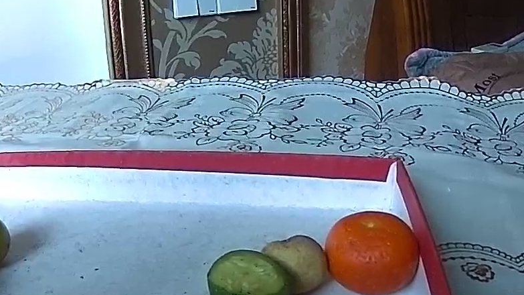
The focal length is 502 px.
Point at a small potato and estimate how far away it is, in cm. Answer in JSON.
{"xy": [302, 262], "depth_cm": 21.6}
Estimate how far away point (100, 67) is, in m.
0.840
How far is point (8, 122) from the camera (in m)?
0.503
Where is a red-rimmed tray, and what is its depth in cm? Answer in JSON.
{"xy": [436, 285], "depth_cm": 19.3}
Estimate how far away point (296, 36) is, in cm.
101.2
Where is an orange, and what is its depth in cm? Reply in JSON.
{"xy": [372, 252], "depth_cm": 21.6}
